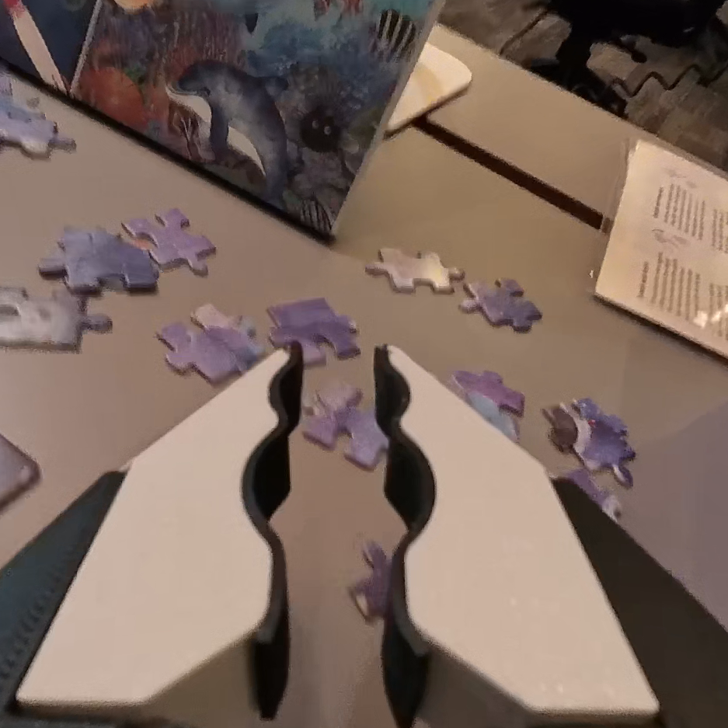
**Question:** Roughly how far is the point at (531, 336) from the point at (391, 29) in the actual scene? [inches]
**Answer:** 5.8 inches

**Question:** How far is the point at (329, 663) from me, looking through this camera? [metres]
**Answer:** 0.170 metres

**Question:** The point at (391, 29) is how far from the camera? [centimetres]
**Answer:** 27.6 centimetres

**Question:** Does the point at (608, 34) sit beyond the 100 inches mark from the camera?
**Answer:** no

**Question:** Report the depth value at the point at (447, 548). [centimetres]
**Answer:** 8.1 centimetres

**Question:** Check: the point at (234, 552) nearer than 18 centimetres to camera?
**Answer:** yes

